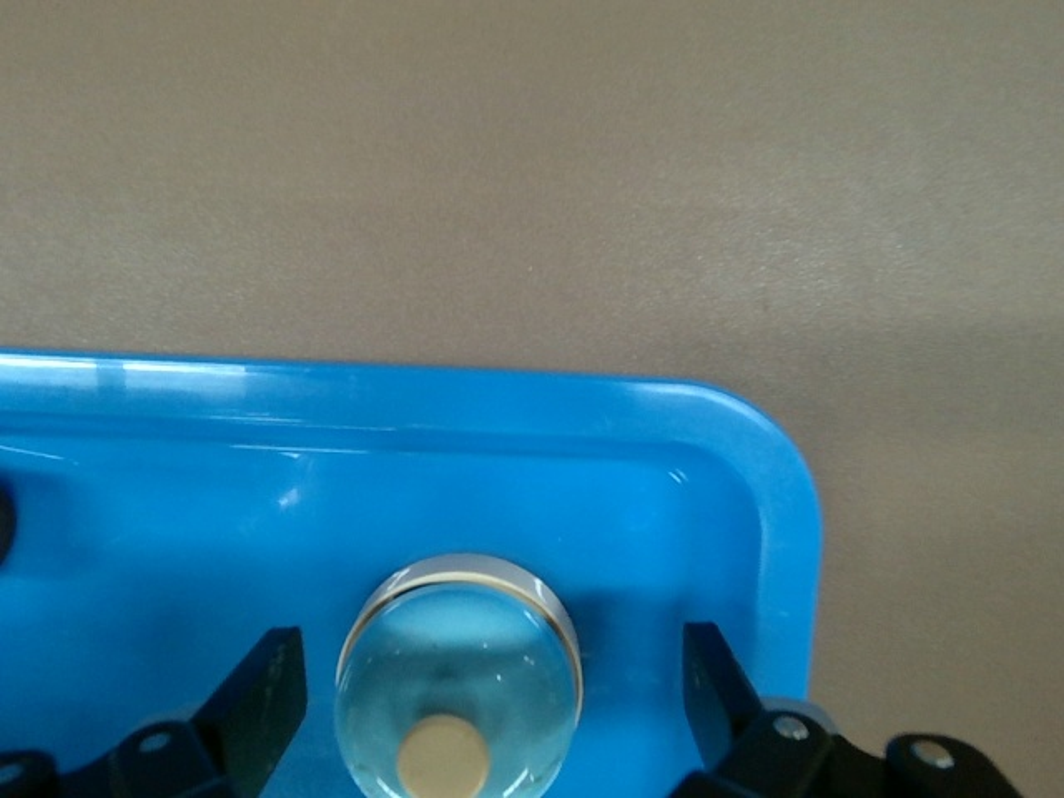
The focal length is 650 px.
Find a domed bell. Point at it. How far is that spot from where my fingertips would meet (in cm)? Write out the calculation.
Where the fingertips would meet: pixel (493, 635), depth ≈ 16.4 cm
Domed bell: pixel (458, 682), depth ≈ 14.0 cm
Ahead = object depth - fingertip depth = 14.0 - 16.4 = -2.4 cm
Right of the fingertips ≈ -0.6 cm
Down from the fingertips ≈ 0.2 cm
Total distance = √(ahead² + right² + down²) = √((-2.4)² + (-0.6)² + 0.2²) = 2.5 cm
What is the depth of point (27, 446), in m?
0.171
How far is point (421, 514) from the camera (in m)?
0.174
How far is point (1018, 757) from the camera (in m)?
0.183
